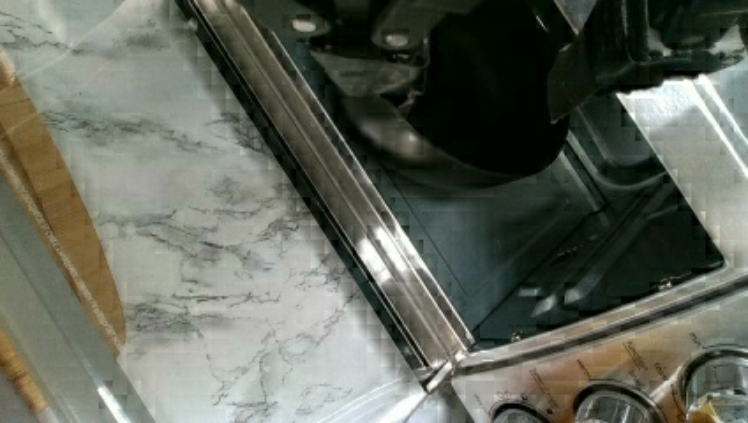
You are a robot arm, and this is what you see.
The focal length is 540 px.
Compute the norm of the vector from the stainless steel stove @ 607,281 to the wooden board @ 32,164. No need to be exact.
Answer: 27 centimetres
